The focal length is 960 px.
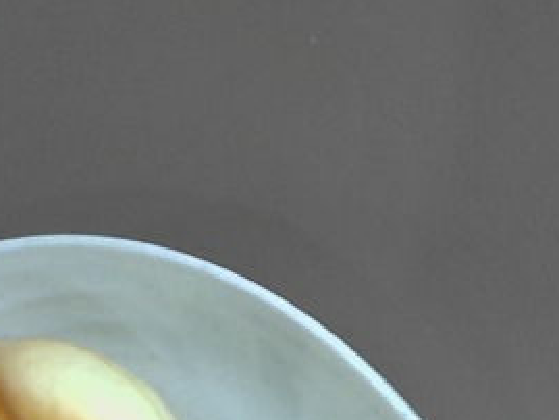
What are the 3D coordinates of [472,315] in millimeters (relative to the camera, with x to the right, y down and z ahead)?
(39, 21, 192)

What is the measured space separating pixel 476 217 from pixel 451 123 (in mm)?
20

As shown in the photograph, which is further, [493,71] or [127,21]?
[127,21]

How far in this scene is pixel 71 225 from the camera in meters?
0.234

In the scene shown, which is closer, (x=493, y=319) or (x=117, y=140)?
(x=493, y=319)

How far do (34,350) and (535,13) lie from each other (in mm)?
126

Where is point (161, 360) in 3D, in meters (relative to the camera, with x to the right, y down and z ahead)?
(-0.025, 0.033, 0.214)

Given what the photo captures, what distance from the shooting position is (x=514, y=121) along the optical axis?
0.190 meters

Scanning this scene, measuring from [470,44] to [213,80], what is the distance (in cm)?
6.0

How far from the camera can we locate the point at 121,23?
23.0 cm

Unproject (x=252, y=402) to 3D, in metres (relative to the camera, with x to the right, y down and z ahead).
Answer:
(-0.005, 0.040, 0.206)

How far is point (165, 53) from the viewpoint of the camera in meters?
0.225

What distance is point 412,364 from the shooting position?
7.74 inches

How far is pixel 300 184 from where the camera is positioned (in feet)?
0.687

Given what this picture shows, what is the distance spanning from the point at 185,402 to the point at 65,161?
0.065 m

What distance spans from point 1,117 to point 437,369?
0.408 feet

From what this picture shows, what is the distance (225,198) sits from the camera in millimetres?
217

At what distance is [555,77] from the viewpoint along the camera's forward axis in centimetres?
18.7

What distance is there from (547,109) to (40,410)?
0.391 ft

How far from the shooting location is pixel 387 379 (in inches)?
7.82

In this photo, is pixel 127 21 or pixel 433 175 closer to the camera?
pixel 433 175
